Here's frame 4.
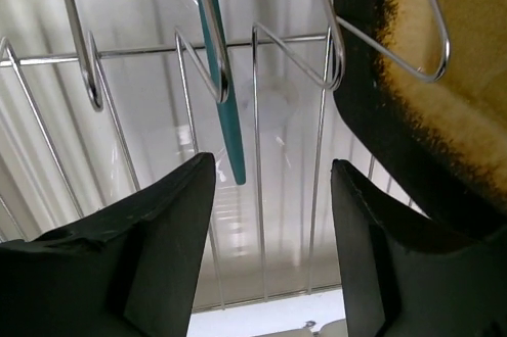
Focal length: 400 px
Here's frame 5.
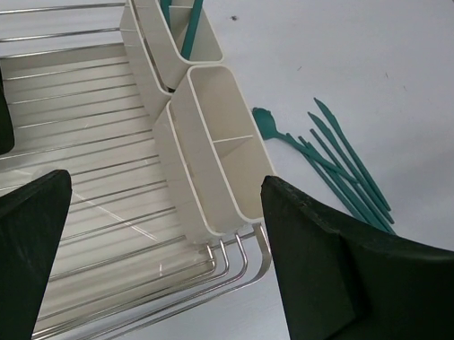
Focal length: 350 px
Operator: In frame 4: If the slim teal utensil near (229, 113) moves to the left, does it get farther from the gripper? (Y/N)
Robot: Y
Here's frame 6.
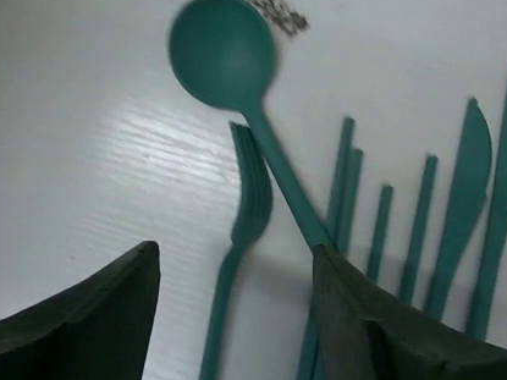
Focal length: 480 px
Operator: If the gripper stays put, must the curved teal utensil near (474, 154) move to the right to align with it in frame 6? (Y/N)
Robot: N
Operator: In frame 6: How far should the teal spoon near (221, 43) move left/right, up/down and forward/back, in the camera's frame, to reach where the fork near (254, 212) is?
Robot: right by 0.014 meters, then down by 0.070 meters, then back by 0.001 meters
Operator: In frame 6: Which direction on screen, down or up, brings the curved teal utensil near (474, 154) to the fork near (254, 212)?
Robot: down
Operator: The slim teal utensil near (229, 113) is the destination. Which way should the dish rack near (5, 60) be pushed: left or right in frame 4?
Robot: right
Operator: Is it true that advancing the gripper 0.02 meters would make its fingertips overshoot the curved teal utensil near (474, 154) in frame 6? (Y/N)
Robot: N
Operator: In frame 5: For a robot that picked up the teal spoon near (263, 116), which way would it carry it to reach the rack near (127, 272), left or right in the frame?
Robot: left
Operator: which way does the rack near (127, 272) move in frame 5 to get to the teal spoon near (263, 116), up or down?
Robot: up
